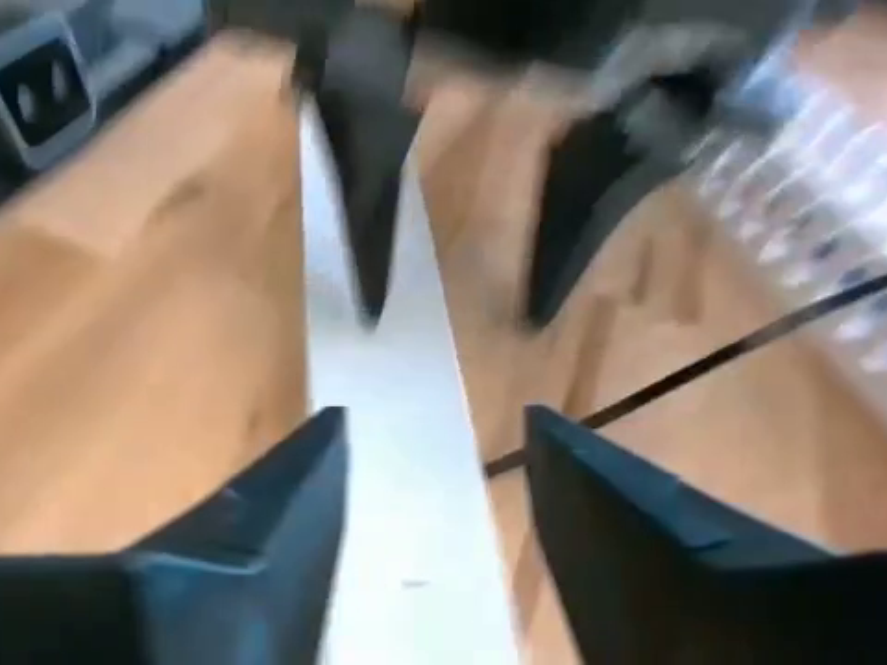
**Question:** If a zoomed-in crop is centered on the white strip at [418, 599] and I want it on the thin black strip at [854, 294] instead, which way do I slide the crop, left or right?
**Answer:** right

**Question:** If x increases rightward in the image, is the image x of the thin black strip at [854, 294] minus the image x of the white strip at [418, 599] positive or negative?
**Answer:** positive

